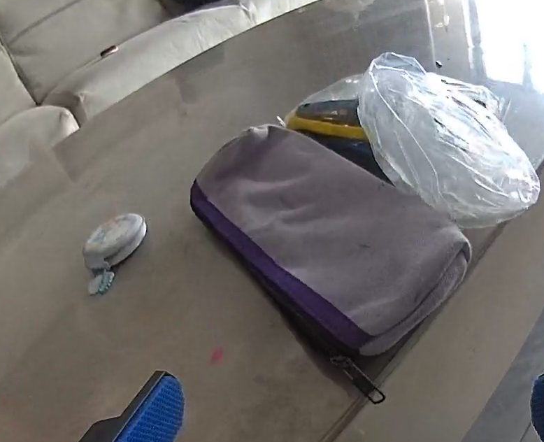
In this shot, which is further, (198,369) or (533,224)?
(533,224)

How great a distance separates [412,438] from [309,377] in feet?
0.331

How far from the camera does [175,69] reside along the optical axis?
731mm

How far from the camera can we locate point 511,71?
1.121ft

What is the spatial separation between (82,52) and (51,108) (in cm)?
56.9

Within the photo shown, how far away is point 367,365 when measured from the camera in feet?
0.559

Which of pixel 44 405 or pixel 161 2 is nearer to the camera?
pixel 44 405

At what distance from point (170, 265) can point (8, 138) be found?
1158 millimetres

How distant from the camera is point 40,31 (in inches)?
60.15

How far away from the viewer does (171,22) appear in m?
1.439

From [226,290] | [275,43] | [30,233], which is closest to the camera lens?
[226,290]

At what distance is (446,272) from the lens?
0.159 m

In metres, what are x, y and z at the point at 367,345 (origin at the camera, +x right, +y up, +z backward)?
(0.036, -0.049, -0.159)

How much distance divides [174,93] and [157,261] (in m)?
0.385

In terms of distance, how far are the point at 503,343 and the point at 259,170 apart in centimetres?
23.7

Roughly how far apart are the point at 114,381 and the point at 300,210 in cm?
14.3

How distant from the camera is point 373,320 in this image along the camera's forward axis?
159 millimetres

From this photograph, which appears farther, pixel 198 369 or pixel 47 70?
pixel 47 70

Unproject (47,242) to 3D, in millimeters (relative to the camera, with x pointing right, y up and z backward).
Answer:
(-219, -15, -376)

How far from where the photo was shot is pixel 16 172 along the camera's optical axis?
107.9 centimetres

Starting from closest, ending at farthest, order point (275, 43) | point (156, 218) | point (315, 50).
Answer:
point (156, 218)
point (315, 50)
point (275, 43)

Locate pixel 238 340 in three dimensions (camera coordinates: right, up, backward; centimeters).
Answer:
(-1.8, -5.8, -20.6)

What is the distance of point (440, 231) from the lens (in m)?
0.174
